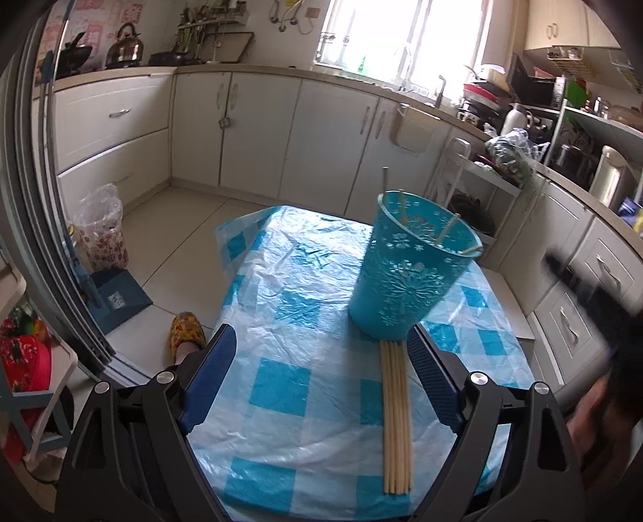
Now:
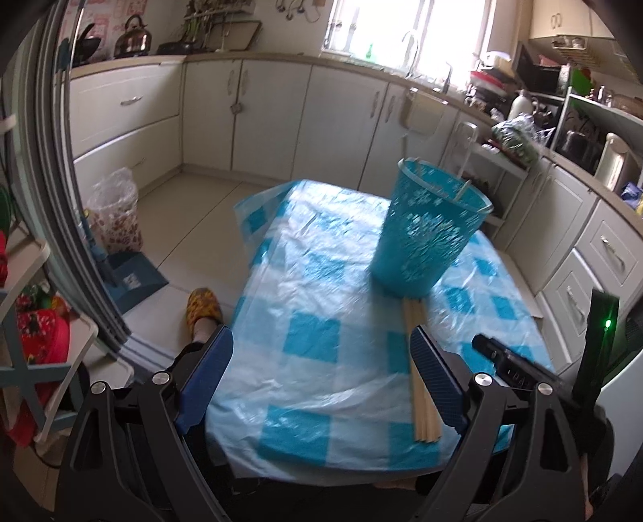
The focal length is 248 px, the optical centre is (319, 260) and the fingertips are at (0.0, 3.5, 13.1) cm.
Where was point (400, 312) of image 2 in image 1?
[377, 356]
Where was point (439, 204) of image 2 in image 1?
[420, 250]
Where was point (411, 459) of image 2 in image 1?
[379, 510]
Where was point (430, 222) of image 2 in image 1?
[411, 269]
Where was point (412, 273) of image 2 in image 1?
[391, 319]
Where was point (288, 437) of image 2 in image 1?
[252, 489]
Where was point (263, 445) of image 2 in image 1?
[228, 495]
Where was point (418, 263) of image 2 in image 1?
[396, 309]
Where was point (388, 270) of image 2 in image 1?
[365, 313]
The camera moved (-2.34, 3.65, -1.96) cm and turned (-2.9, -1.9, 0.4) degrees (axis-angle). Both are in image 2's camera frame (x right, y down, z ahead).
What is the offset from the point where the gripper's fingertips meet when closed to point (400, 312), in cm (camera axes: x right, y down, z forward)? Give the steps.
Same point in image 1: (377, 356)
Lens distortion: too large to triangulate
Depth ≈ 30.2 cm
Right of the camera ≈ 10.4 cm
Down from the camera ≈ 6.6 cm
Offset = (right, down, depth) - fingertips = (10.4, 6.6, 30.2) - (0.0, 3.5, 13.1) = (10.4, 3.1, 17.1) cm
Would the fingertips close on that exact spot? no
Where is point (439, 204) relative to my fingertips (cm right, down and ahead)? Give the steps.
Same point in image 1: (420, 250)
Lens distortion: too large to triangulate
Depth ≈ 22.4 cm
Right of the camera ≈ 12.0 cm
Down from the camera ≈ -5.6 cm
Offset = (right, down, depth) - fingertips = (12.0, -5.6, 22.4) - (0.0, 3.5, 13.1) = (12.0, -9.1, 9.3) cm
Would the fingertips close on that exact spot? no
